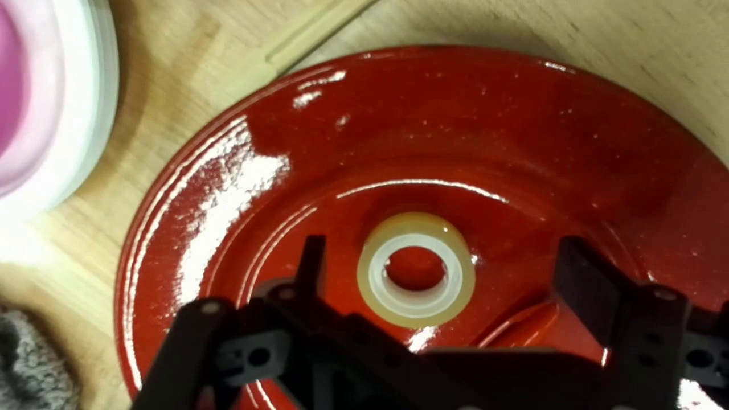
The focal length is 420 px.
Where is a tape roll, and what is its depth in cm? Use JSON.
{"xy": [416, 301], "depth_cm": 17.0}
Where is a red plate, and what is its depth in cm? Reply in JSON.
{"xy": [450, 114], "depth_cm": 13.9}
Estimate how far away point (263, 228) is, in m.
0.17
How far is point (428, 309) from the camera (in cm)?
16.7
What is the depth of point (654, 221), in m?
0.14
